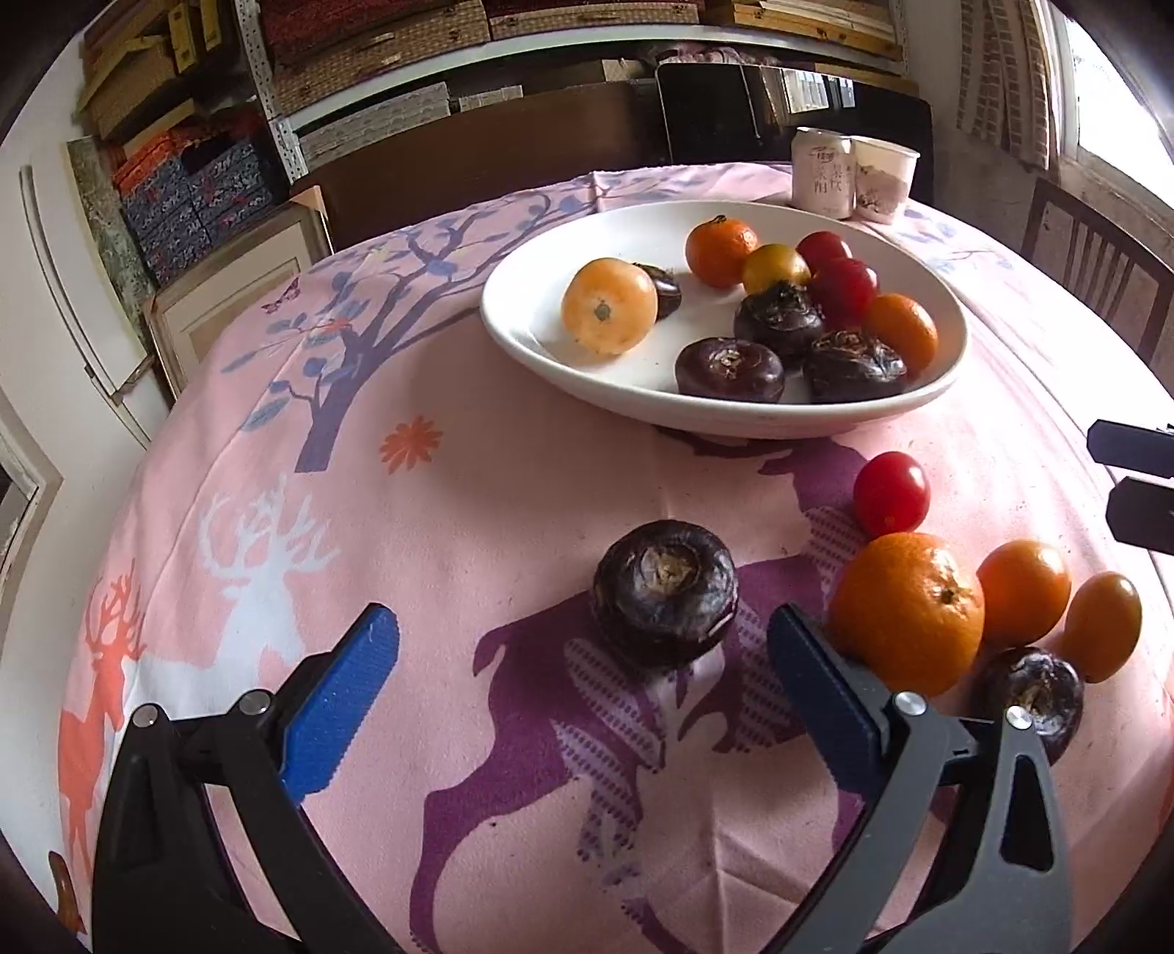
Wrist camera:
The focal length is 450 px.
(1) Grasp planning: width of the dark fruit at <666, 584>?
Solution: roughly 3.7 cm
(2) Given the white plate at <523, 289> and the red tomato at <890, 494>, return the one farther from the camera.
Solution: the white plate
(3) what depth is the dark fruit at <666, 584> at
Solution: roughly 10.9 cm
(4) Say how far the red tomato at <890, 494> is from the white plate at <523, 289>.
Solution: roughly 20.4 cm
